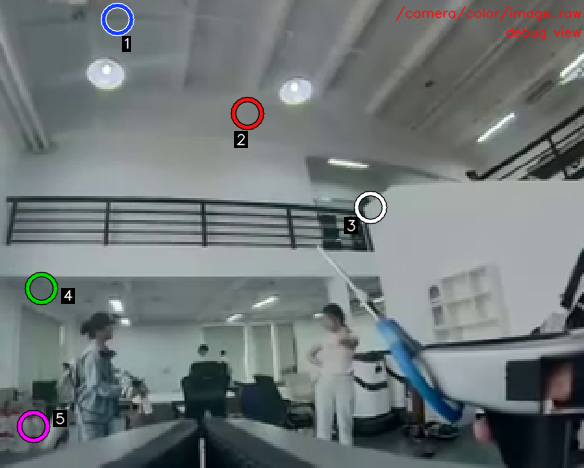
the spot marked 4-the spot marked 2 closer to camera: the spot marked 4
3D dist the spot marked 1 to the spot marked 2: 284 centimetres
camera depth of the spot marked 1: 353 centimetres
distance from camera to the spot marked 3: 557 centimetres
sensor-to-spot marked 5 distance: 230 centimetres
